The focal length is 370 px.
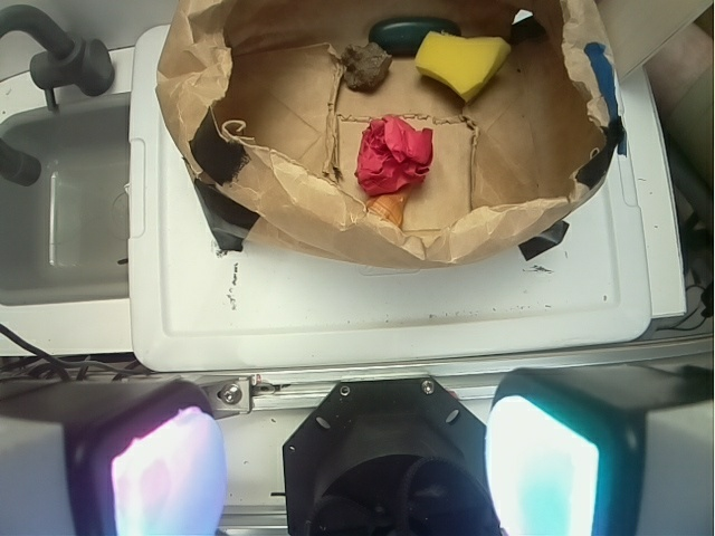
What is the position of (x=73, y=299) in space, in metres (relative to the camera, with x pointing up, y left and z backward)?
(-0.023, 0.228, -0.302)

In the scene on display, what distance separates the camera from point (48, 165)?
1.244 ft

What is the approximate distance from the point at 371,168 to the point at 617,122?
134mm

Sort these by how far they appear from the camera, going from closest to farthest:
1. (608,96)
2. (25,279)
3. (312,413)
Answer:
(608,96), (312,413), (25,279)

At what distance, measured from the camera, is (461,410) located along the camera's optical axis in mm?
261

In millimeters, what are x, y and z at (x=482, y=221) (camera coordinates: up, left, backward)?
(22, -61, -158)

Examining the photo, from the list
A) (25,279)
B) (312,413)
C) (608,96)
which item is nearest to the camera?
(608,96)

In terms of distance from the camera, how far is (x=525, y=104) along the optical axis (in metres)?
0.28

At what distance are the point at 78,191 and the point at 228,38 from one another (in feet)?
0.81

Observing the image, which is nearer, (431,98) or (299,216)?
(299,216)

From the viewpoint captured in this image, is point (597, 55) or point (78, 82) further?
point (78, 82)

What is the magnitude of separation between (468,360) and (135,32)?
39.9cm

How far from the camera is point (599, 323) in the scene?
0.880 ft

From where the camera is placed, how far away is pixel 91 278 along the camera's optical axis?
37.2 cm

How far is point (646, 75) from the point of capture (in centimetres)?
28.1

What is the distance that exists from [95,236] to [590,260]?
0.47 m

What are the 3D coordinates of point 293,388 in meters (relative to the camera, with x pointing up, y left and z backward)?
(-0.086, 0.035, -0.277)

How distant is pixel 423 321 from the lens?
275 millimetres

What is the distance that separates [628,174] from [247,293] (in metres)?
0.32

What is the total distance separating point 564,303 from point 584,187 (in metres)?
0.14

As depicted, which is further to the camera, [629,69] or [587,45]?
[629,69]

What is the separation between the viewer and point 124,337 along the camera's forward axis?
291 mm

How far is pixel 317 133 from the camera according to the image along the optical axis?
28.5 cm
